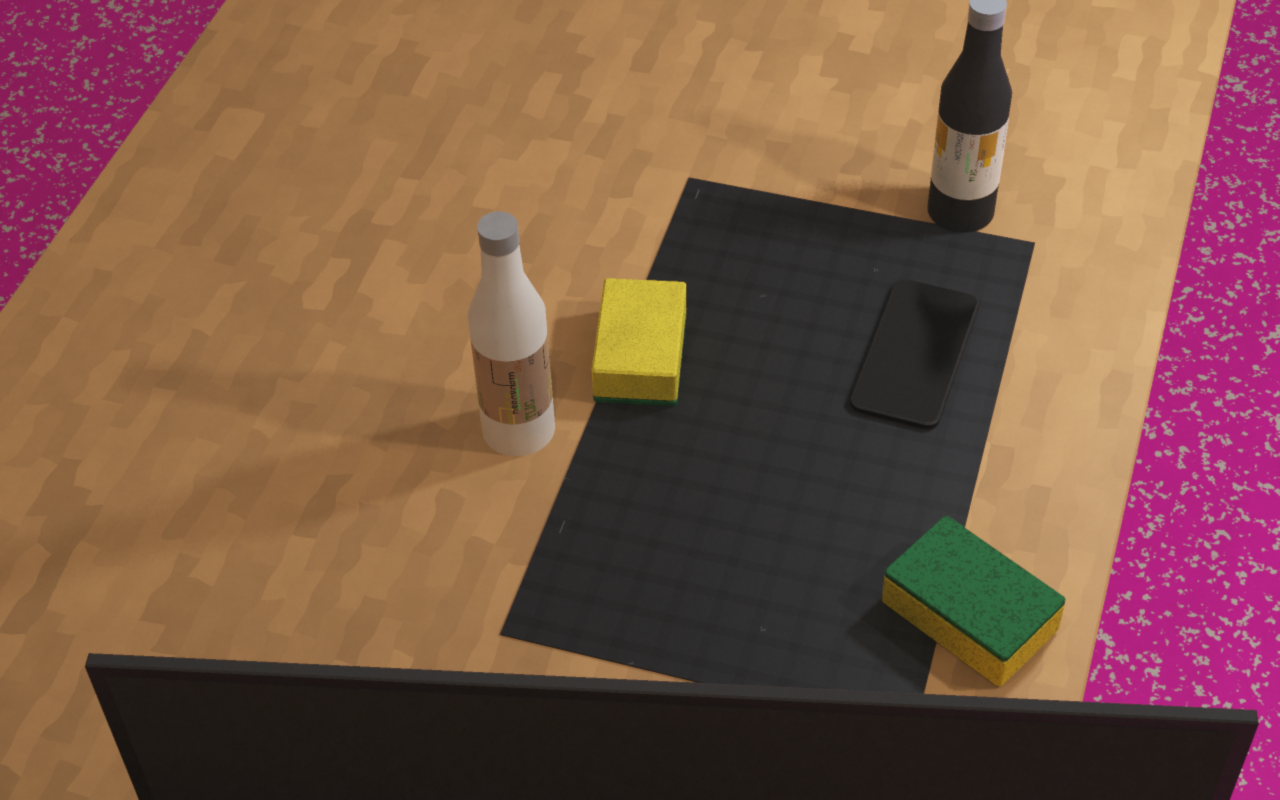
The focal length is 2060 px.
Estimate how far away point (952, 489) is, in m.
1.634
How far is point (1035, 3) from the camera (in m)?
2.033
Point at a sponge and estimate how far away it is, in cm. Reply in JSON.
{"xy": [639, 342], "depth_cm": 169.1}
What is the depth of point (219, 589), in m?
1.587
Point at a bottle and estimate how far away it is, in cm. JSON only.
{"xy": [509, 345], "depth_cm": 156.8}
